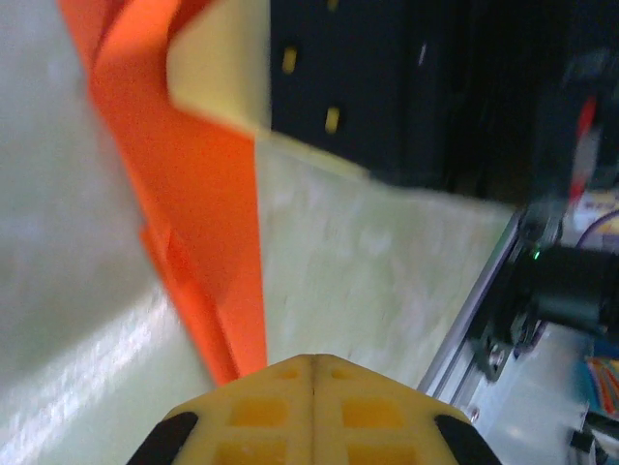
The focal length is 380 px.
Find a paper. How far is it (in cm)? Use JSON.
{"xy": [197, 203], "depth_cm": 12.2}
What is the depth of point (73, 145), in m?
0.097
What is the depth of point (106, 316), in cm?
10.8
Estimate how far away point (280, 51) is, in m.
0.085
